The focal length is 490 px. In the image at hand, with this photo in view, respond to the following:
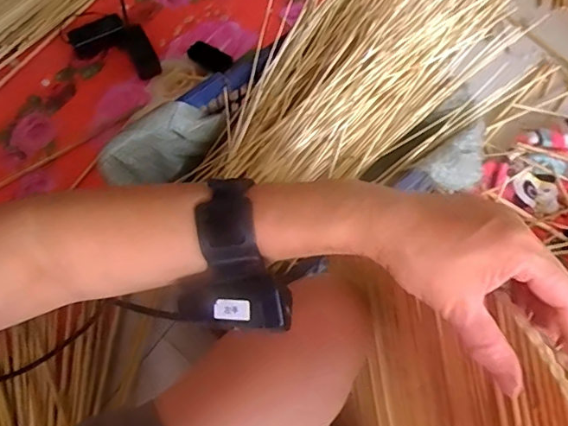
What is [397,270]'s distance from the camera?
30.2 centimetres

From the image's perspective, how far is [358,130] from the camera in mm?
778

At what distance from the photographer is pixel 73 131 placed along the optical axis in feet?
3.526

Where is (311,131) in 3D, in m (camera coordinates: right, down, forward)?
(0.042, -0.126, 0.758)

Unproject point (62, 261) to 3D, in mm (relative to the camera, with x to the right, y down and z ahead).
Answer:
(-141, 31, 305)

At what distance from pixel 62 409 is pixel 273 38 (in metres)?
0.722

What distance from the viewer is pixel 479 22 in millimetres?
742

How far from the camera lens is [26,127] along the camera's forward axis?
1039 millimetres

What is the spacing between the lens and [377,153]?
0.783m

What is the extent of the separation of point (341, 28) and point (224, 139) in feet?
0.858

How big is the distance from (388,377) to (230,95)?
512mm

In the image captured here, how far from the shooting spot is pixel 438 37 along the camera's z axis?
72.9cm

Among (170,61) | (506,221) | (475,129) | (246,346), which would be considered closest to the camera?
(506,221)

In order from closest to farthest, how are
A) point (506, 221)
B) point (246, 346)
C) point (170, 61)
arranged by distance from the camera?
point (506, 221) → point (246, 346) → point (170, 61)

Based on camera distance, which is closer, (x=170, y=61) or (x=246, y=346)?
(x=246, y=346)

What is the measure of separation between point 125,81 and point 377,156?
25.26 inches

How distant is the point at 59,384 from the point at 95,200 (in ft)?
2.142

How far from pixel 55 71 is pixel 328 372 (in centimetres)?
99.1

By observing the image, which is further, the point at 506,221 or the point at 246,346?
the point at 246,346

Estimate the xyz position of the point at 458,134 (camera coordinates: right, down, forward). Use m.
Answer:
(0.259, -0.119, 0.749)

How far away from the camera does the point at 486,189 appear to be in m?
0.994

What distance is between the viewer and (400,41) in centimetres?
72.0

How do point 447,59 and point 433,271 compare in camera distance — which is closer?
point 433,271
